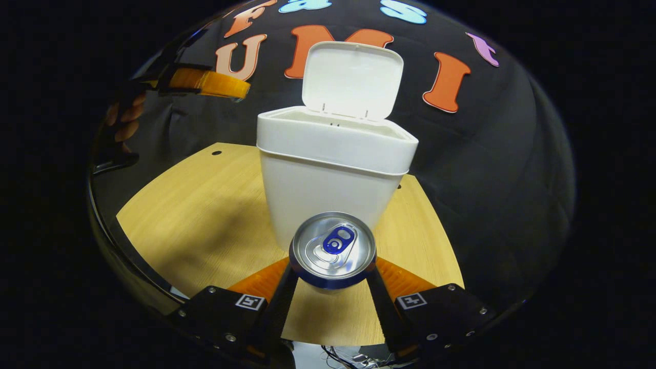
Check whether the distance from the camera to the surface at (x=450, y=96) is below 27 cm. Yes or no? no
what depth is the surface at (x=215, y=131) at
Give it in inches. 28.4
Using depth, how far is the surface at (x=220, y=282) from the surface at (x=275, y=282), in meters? 0.257
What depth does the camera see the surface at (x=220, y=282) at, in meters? 0.220
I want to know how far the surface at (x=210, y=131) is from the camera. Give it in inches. 27.4
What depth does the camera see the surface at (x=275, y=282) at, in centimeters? 9.7
